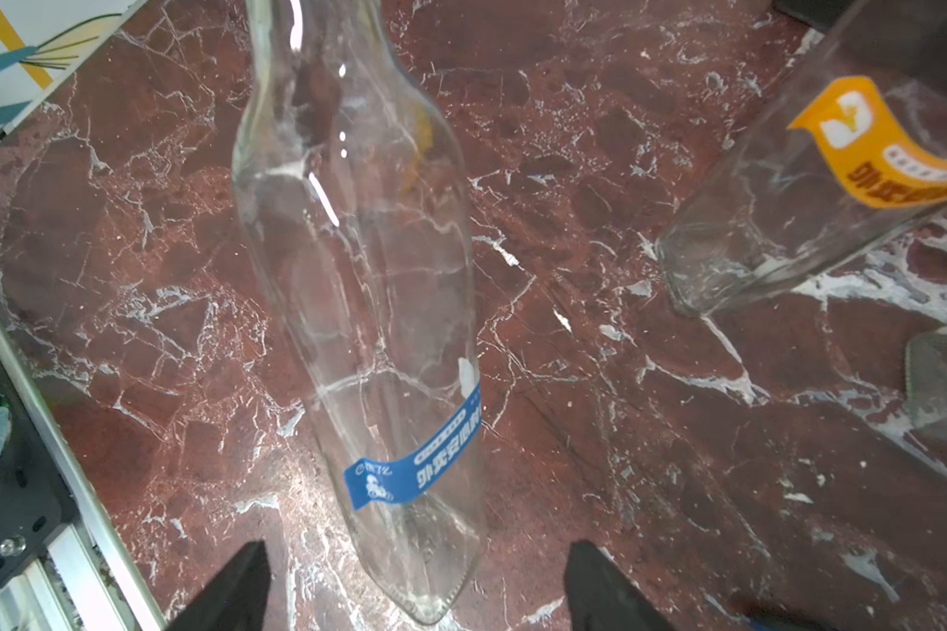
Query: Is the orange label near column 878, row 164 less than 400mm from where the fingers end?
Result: Yes
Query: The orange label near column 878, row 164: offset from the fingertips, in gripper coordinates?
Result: Right 130mm, up 77mm, forward 60mm
